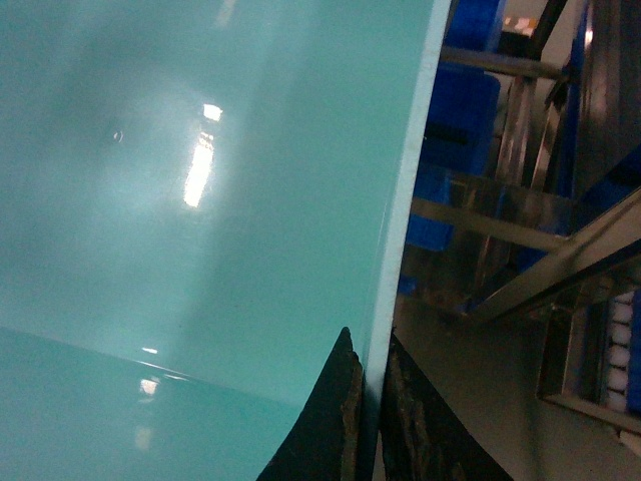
(1) Quick sanity check: the surface at (352,390) more than 9.5 cm out from the camera?
(A) No
(B) Yes
Solution: (A)
(2) Find the distance between the surface at (147,131) and the surface at (316,30).
(A) 28.8 cm
(B) 9.8 cm
(C) 14.1 cm
(D) 20.1 cm
Solution: (B)
(3) Depth reading at the surface at (252,92)?
(A) 9.0 cm
(B) 19.6 cm
Solution: (B)
(4) What is the distance between the camera and the surface at (88,283)?
(A) 19.2 cm
(B) 28.2 cm
Solution: (A)
